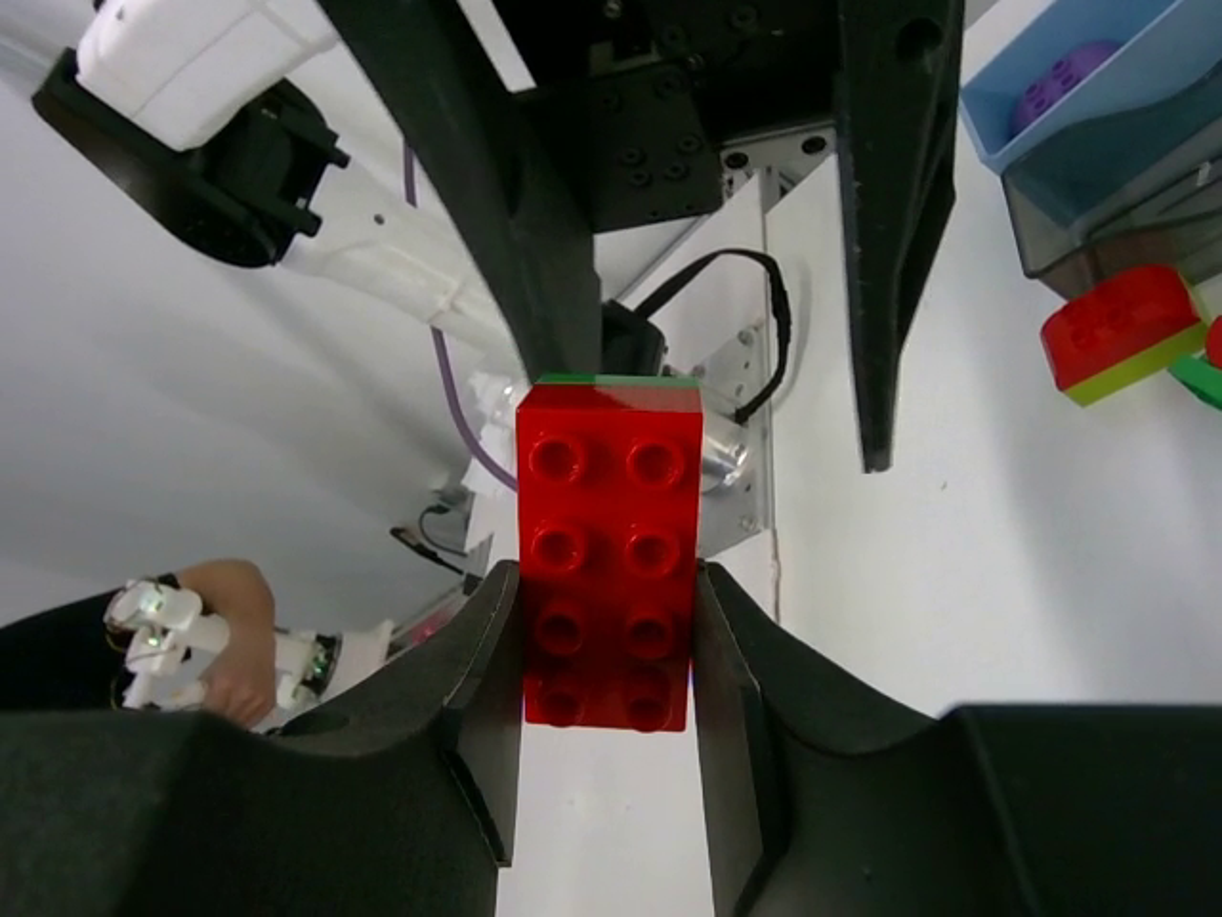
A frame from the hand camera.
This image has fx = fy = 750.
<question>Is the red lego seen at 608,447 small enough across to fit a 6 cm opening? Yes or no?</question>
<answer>Yes</answer>
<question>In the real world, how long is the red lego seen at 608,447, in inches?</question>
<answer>2.6 in</answer>
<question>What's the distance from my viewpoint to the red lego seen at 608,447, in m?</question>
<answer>0.127 m</answer>
